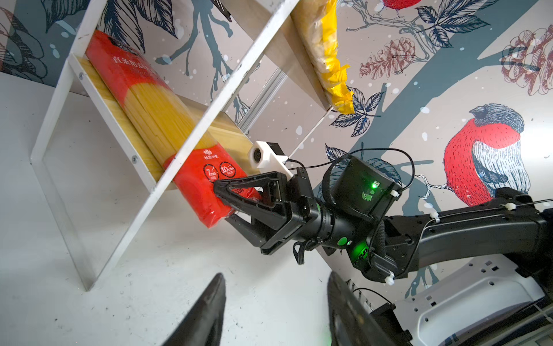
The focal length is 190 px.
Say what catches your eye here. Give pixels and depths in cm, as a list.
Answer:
- red pack [149,101]: 22.3 cm

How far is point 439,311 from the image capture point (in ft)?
1.009

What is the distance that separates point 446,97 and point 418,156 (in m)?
0.179

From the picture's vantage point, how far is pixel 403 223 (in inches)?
11.21

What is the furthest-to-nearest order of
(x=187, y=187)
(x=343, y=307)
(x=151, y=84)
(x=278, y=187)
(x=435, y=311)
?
1. (x=435, y=311)
2. (x=151, y=84)
3. (x=278, y=187)
4. (x=187, y=187)
5. (x=343, y=307)

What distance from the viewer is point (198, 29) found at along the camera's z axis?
543 millimetres

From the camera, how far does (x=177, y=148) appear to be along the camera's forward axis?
0.657 ft

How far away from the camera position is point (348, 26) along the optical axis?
72.0 cm

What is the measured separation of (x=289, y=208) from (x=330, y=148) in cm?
57.6

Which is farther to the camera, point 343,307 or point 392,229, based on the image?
point 392,229

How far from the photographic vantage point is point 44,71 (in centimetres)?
40.0

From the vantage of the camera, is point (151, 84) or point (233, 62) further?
point (233, 62)

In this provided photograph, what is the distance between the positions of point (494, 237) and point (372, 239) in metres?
0.160

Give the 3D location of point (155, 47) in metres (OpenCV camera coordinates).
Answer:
(-0.311, -0.296, 0.507)

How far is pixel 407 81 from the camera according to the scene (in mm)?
624

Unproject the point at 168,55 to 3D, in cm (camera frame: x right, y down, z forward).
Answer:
(-29.7, -29.4, 54.0)

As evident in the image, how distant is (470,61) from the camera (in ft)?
1.819

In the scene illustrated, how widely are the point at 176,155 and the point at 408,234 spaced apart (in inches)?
11.73
